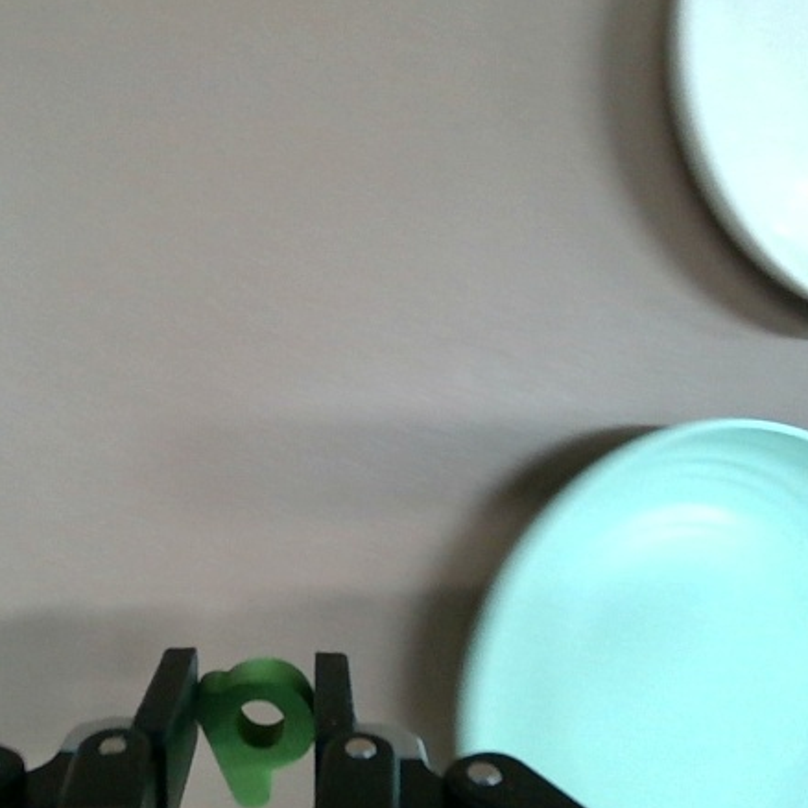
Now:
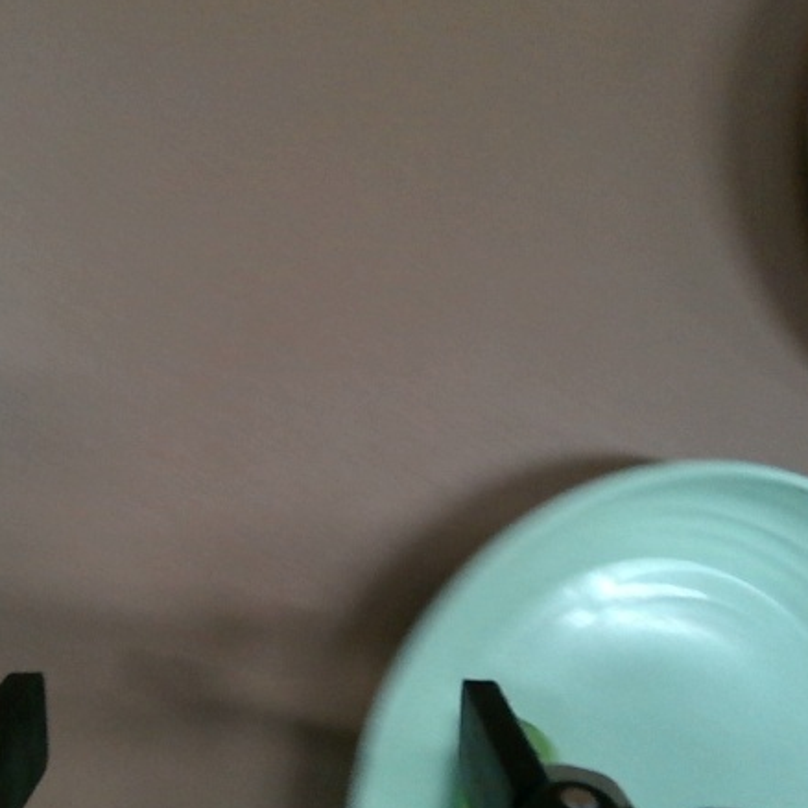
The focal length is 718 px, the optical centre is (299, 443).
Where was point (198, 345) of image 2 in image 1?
[297, 466]
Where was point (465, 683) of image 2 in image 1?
on the gripper
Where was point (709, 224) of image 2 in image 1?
[672, 218]
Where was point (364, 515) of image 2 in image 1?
[469, 557]
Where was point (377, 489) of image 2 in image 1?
[473, 533]
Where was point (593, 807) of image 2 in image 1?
on the gripper
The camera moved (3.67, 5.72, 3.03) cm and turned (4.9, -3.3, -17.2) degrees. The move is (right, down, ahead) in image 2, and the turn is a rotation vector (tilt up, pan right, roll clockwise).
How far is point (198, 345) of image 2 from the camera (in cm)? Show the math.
In image 1: (297, 466)
Lens distortion: small
Without the rotation = (297, 466) rotated by (-4.9, 3.3, 17.2) degrees = (322, 532)
Parallax in y = 532 - 345 = 187 px
Pixels from centre = 532 - 443 = 89 px
Depth = (focal length · move down - pixels from centre · move ahead) / parallax = (718 · 5.72 - 89 · 3.03) / 187 = (4106.96 - 269.67) / 187 = 3837.29 / 187 = 20.5 cm
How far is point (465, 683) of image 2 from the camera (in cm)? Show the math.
In image 1: it moves with the camera, so can't triangulate
Depth ≈ 14.4 cm
